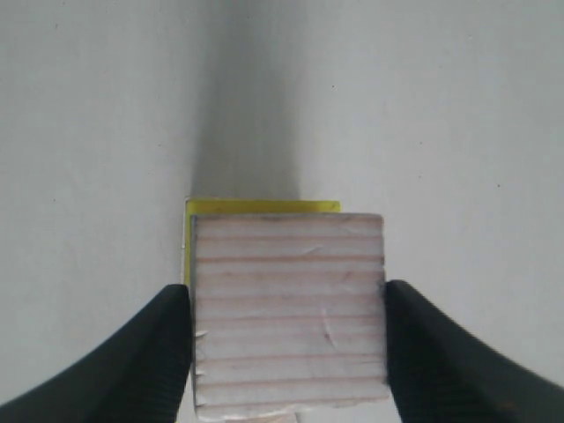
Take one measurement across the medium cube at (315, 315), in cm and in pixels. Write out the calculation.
Physical size ≈ 4.8 cm
Endpoints: (194, 318), (384, 314)
Size in the image = √((384 − 194)² + (318 − 314)²) = 190 px
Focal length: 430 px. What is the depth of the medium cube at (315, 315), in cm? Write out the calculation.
Depth = focal length × physical size ÷ size in the image = 430 × 4.8 ÷ 190 = 10.9 cm
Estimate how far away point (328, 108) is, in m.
0.326
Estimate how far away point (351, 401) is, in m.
0.108
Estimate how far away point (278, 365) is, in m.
0.106
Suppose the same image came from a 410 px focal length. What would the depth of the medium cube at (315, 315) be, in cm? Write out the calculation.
Depth = focal length × physical size ÷ size in the image = 410 × 4.8 ÷ 190 = 10.4 cm
